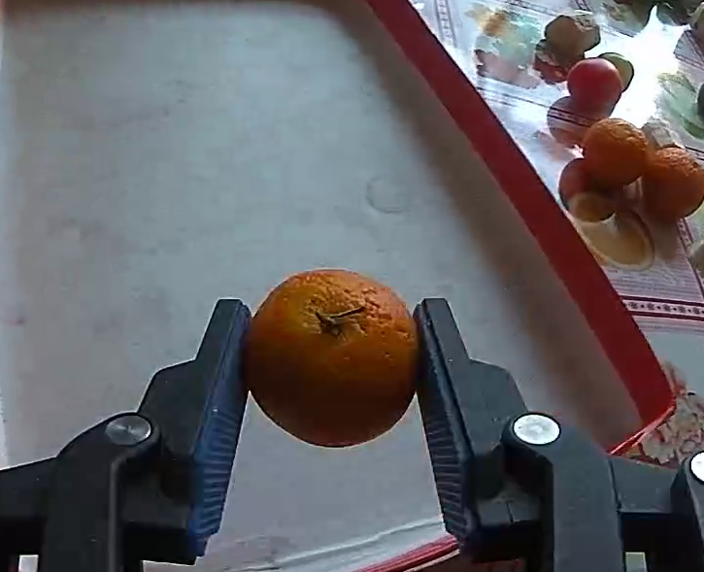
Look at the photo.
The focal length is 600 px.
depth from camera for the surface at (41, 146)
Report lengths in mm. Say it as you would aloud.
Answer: two hundred five millimetres
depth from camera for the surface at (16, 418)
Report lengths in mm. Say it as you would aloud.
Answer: one hundred fifty-one millimetres
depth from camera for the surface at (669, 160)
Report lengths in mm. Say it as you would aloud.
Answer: two hundred sixty-two millimetres
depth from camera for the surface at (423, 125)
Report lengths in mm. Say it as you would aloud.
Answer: two hundred sixty-four millimetres
